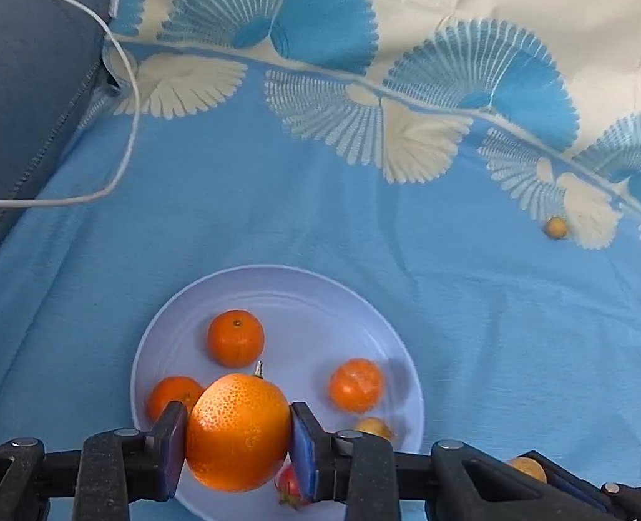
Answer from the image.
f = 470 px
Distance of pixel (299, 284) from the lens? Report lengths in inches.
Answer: 14 inches
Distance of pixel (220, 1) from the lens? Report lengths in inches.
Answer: 18 inches
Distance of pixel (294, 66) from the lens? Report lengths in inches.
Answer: 21 inches
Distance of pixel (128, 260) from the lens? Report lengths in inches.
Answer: 13 inches
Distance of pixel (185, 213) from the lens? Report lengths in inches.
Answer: 15 inches
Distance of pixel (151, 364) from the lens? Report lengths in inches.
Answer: 11 inches
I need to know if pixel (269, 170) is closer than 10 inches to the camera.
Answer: No
